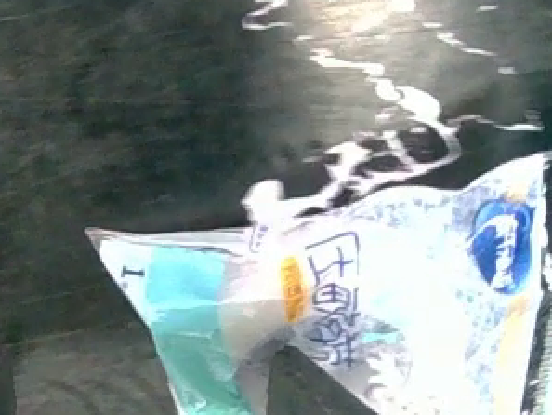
Along the viewing direction, how far away is point [463, 248]? Report lengths in inches. Its depth is about 5in.
does point [93, 226] sit closer to the lens than point [132, 382] does yes
does point [452, 188] sit further than 3.3in away from the lens yes
Which of point [158, 395] and point [175, 120] is at the greater distance from the camera? The farther one is point [158, 395].
